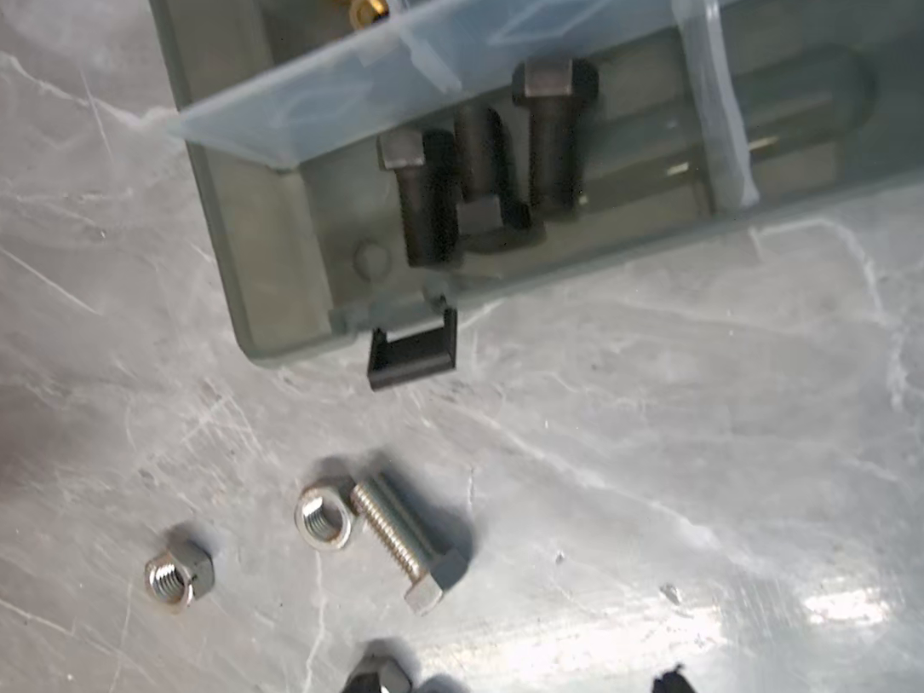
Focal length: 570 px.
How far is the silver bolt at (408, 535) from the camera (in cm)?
20.2
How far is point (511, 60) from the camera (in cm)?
17.6
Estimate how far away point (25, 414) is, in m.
0.265
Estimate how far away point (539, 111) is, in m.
0.175
